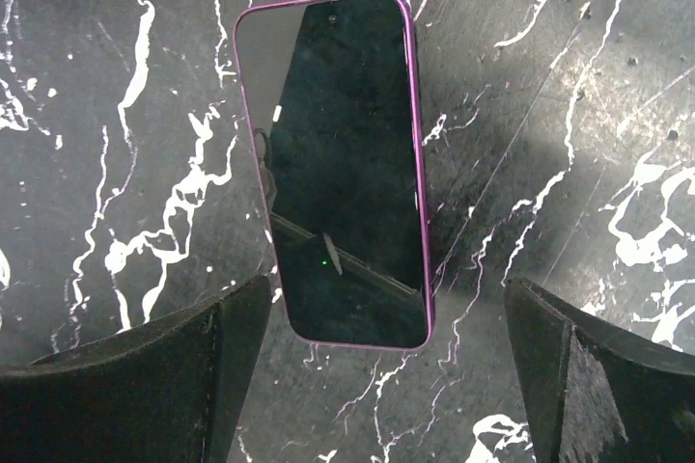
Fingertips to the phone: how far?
Roughly 5.9 cm
